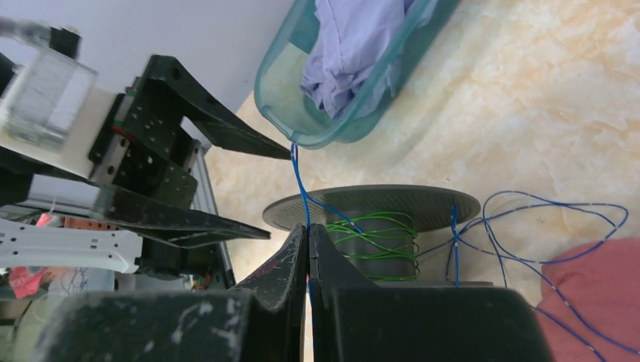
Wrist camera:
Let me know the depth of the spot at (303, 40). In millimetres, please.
about 547 millimetres

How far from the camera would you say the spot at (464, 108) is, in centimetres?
about 38.2 centimetres

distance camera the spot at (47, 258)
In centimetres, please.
about 45.5 centimetres

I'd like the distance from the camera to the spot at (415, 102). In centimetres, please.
about 42.9 centimetres

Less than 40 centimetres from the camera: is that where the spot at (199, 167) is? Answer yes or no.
no

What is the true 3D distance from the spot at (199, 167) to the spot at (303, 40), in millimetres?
about 413 millimetres

